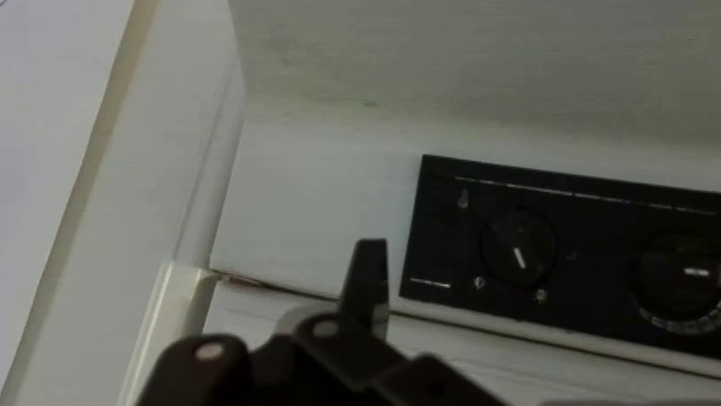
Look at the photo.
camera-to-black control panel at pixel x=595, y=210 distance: 200 mm
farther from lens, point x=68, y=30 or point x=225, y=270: point x=68, y=30
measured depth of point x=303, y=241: 244 mm
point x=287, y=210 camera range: 248 mm
